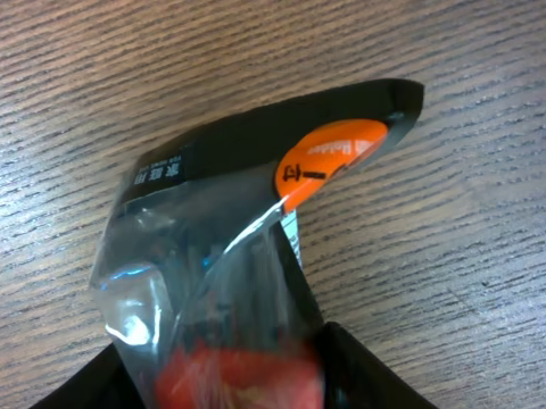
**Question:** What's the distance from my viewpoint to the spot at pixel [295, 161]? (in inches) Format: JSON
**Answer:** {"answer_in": 2.9}

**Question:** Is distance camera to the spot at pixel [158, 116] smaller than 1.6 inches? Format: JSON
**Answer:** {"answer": false}

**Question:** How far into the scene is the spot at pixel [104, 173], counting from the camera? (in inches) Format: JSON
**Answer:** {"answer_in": 3.5}

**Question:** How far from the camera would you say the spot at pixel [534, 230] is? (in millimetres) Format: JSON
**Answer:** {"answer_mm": 103}

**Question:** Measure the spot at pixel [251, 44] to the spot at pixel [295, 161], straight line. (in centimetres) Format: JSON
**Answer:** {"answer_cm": 3.4}

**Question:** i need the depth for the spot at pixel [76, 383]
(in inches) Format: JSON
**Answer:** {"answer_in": 2.3}

